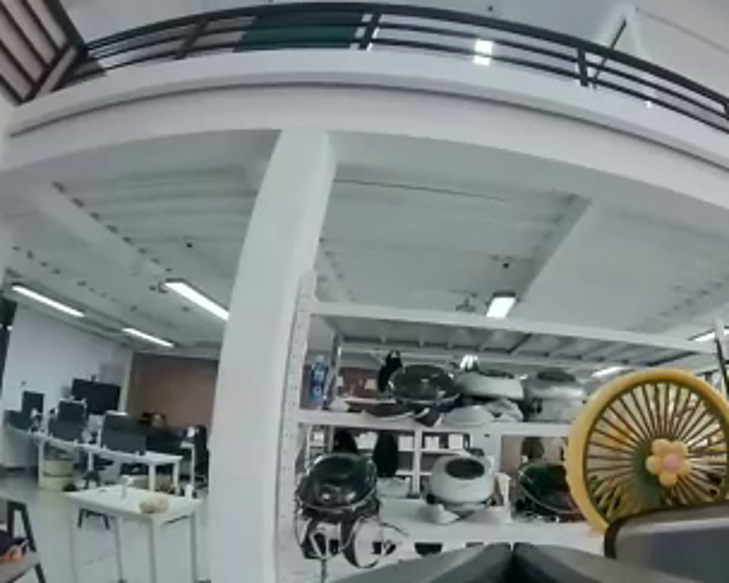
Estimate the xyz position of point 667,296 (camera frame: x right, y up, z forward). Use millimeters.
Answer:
(3004, 73, 2821)

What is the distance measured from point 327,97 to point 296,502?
1792mm

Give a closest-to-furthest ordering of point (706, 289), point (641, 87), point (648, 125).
point (648, 125)
point (641, 87)
point (706, 289)

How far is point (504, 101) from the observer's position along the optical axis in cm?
163.9

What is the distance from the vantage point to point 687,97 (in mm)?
1803

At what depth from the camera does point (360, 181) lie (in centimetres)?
241.1

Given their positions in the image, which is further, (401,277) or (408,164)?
(401,277)

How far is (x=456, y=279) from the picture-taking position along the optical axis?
345.5 centimetres

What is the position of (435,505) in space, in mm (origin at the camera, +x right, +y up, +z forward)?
(240, -860, 1298)

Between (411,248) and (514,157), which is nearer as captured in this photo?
(514,157)

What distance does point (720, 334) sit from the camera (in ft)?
3.85

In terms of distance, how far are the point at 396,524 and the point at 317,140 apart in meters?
1.65

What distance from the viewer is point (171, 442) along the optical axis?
5902 millimetres

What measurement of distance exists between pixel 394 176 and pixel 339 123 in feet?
2.19

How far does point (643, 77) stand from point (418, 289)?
2775mm

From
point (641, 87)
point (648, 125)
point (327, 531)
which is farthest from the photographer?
point (641, 87)

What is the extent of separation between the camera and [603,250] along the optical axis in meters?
2.45

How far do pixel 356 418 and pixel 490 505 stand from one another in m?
0.68

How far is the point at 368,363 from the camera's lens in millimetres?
6151

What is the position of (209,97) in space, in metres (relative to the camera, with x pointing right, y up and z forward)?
(-0.843, 1.002, 1.914)

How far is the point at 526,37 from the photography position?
7.005 ft

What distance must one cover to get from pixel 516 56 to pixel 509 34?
253mm

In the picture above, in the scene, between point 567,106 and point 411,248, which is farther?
point 411,248
